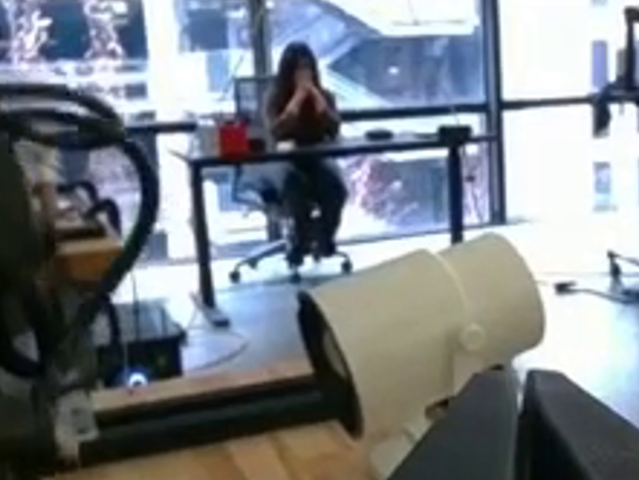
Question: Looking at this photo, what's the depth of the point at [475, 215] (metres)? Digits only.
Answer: 4.892

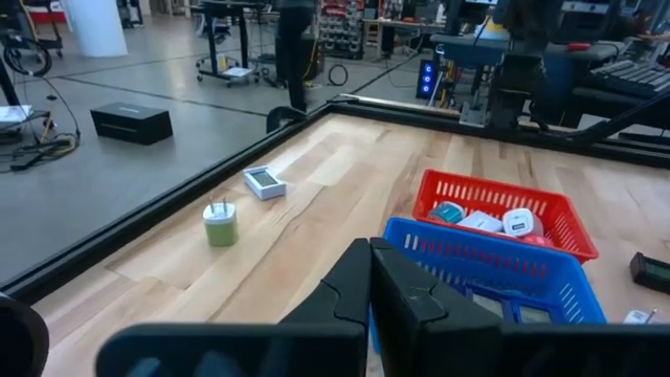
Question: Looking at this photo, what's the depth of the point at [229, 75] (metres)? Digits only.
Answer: 4.180

